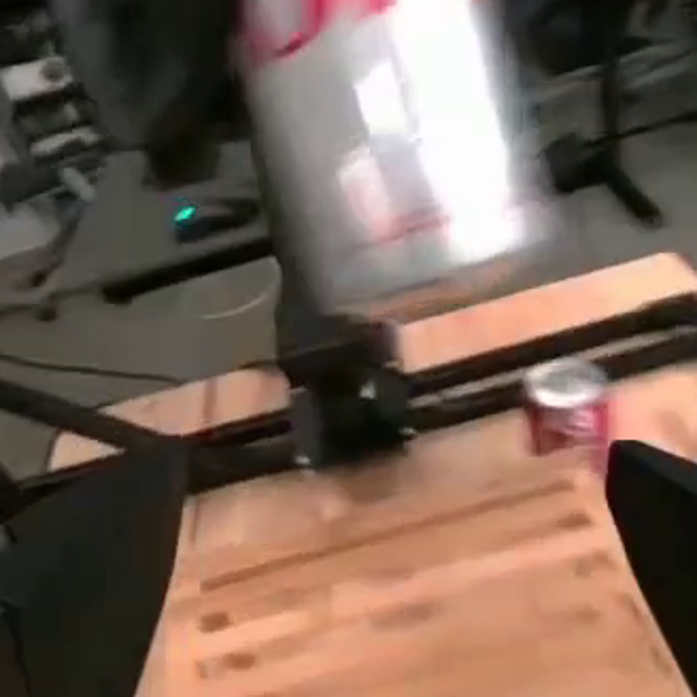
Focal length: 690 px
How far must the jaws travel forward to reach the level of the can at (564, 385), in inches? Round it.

It's 15 in.

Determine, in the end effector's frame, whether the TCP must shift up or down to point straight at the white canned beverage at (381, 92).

You'd move up.

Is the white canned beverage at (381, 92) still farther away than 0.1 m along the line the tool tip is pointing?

no

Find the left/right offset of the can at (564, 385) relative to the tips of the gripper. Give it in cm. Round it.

About 15 cm right.

